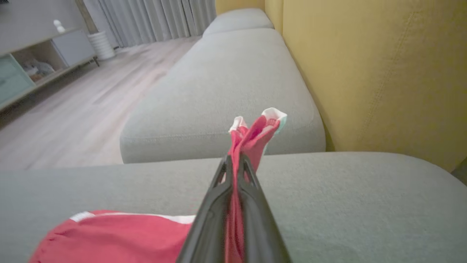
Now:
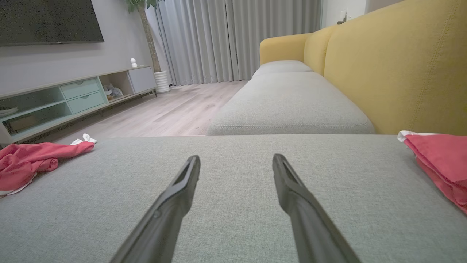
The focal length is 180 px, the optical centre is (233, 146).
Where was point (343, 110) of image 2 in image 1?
[286, 102]
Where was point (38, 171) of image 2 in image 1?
out of view
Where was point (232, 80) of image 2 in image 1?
[188, 35]
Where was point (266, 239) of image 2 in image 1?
out of view
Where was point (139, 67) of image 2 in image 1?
[66, 31]
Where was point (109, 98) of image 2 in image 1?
[36, 77]
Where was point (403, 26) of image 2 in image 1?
out of view
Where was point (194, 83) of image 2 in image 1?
[144, 42]
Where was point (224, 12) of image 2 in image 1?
out of view
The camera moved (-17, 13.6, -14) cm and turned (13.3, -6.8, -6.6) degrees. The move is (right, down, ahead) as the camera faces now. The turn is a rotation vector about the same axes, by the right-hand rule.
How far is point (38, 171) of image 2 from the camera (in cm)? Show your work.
In image 1: out of view, so can't triangulate
Depth ~ 37.6 cm
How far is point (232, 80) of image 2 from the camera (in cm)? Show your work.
In image 1: (188, 35)
Lens distortion: small
Without the rotation = (188, 35) rotated by (-13.3, 6.8, 6.6) degrees = (223, 85)
Parallax in x = 223 - 232 = -9 px, too small to triangulate
Depth ~ 361.9 cm
